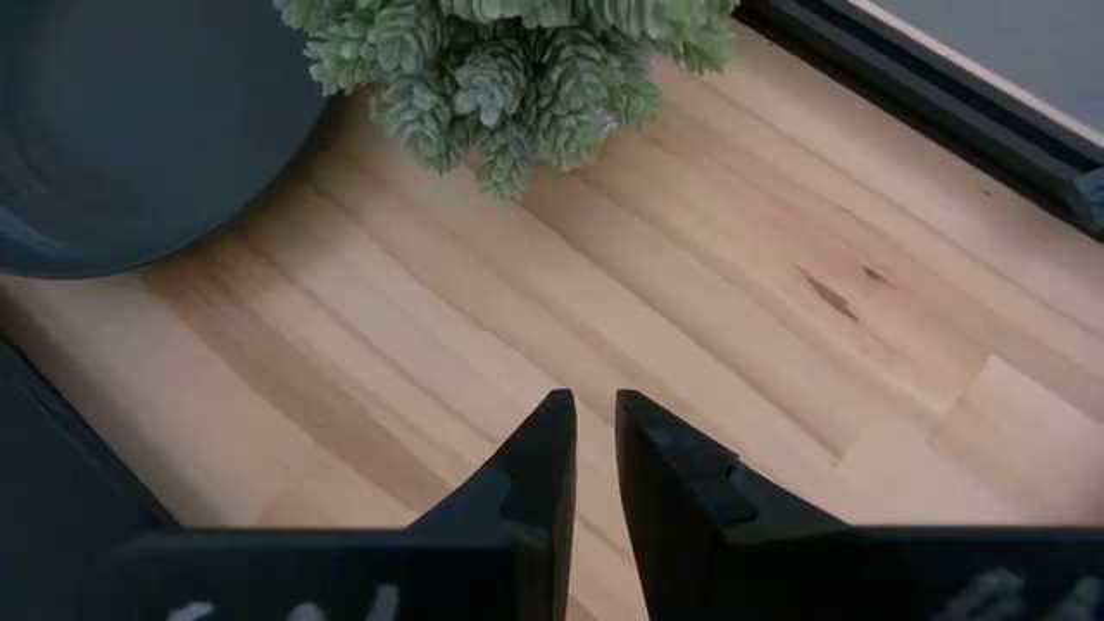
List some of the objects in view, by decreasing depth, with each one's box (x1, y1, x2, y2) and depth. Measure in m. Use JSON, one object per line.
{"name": "black plate", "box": [0, 0, 324, 278], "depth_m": 0.293}
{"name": "black framed glass panel", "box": [737, 0, 1104, 240], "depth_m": 0.246}
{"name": "green succulent plant", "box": [274, 0, 733, 198], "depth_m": 0.167}

